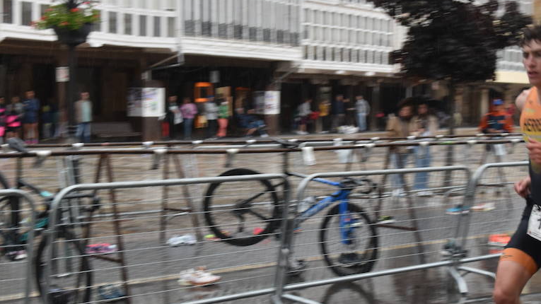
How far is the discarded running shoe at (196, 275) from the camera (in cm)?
677.3
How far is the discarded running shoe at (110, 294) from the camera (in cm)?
642.6
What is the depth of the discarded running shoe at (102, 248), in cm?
618.8
